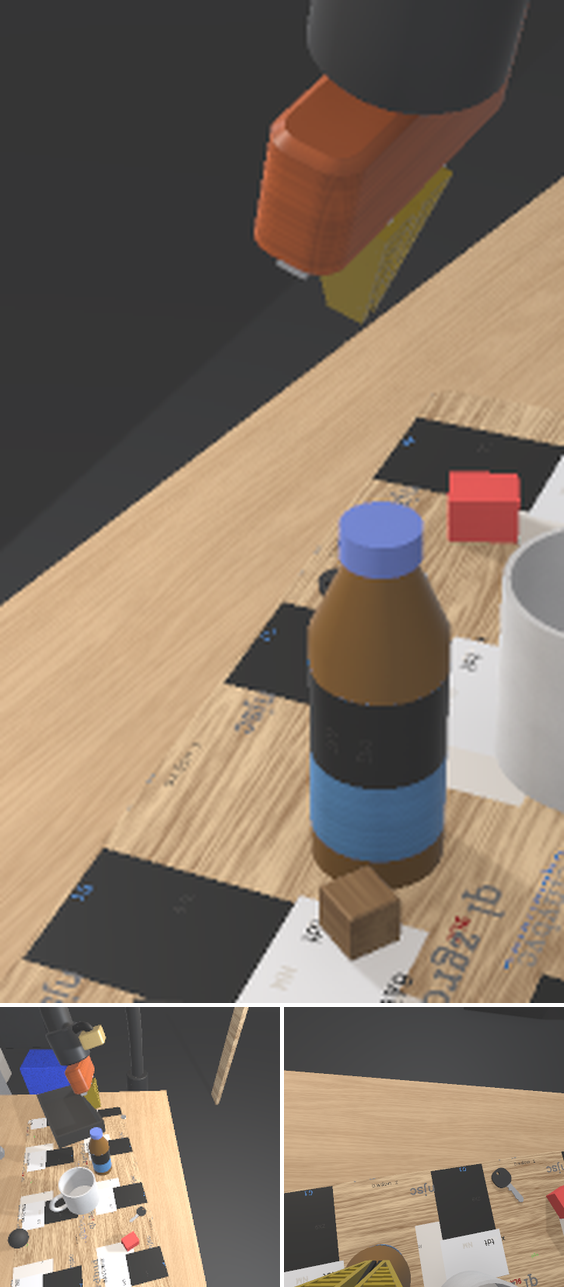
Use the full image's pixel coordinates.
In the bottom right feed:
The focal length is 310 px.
<question>The key: how do the jaws need to move on all three axes to get there? Use centimeters. Use a full sentence.</question>
<answer>The three-part move needed to put the fingertips on the key is 9.8 centimetres right, 0.9 centimetres up and 26.2 centimetres forward.</answer>
